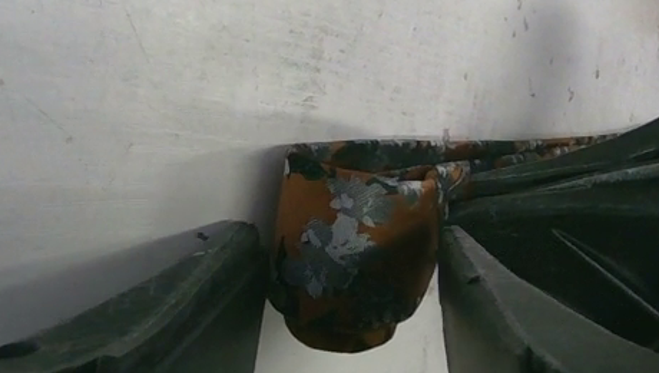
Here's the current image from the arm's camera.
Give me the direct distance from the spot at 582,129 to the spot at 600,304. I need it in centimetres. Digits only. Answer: 15.2
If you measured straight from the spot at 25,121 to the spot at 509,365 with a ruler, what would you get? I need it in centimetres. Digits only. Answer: 9.1
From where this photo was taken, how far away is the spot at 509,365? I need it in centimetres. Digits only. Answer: 7.3
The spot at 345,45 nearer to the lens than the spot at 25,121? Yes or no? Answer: no
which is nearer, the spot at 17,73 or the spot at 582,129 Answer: spot at 17,73
